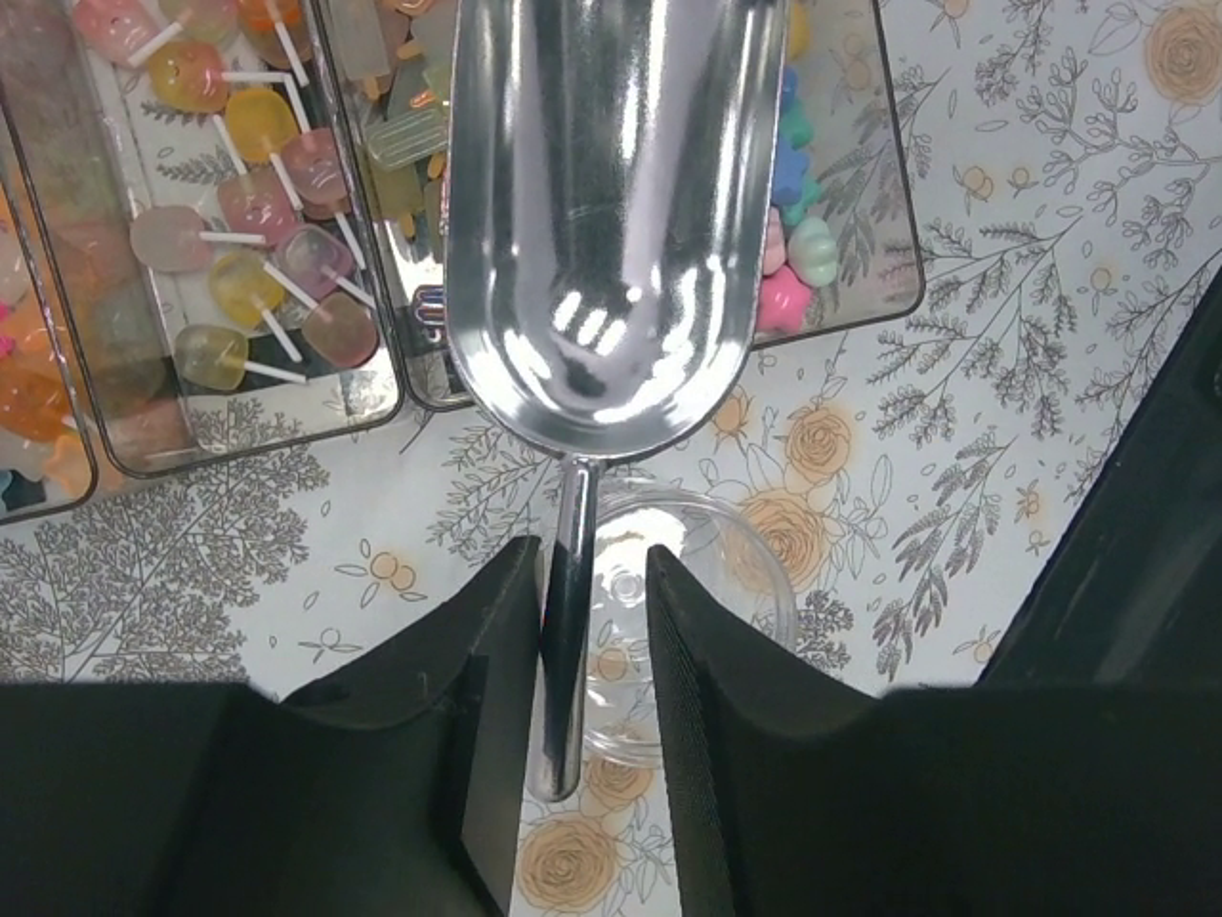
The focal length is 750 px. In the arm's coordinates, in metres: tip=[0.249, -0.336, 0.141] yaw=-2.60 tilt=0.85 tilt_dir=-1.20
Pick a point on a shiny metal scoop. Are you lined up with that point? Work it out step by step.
Shiny metal scoop: at (613, 132)
Spot straight below the gripper: (589, 556)
Gap right in the image: about 0.001 m
Gap up in the image: about 0.076 m
Image right, in the arm's axes = (cos(yaw), sin(yaw)) = (cos(-2.60), sin(-2.60)) = (-0.857, -0.516)
Image up, in the arm's axes = (-sin(yaw), cos(yaw)) = (0.516, -0.857)
Move = gap right * image right + gap up * image up = 0.001 * (-0.857, -0.516) + 0.076 * (0.516, -0.857) = (0.038, -0.066) m
Goal = tip + move = (0.249, -0.336) + (0.038, -0.066) = (0.287, -0.402) m
Length of the move = sqrt(0.038^2 + (-0.066)^2) = 0.076 m
Lined up (within 0.02 m)? 0.076 >= 0.02, so no
